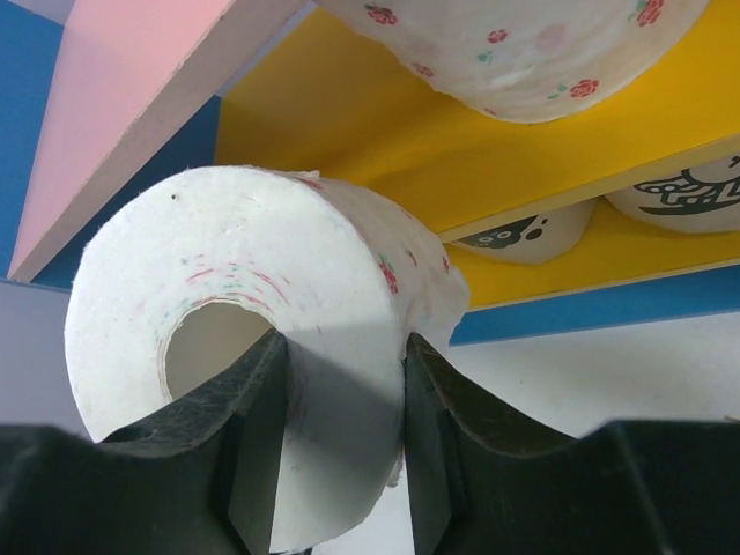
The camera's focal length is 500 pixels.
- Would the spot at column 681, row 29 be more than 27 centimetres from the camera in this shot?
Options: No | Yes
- No
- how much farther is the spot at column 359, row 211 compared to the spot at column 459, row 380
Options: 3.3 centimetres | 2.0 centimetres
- 3.3 centimetres
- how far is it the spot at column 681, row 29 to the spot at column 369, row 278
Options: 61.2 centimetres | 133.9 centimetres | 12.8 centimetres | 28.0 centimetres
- 12.8 centimetres
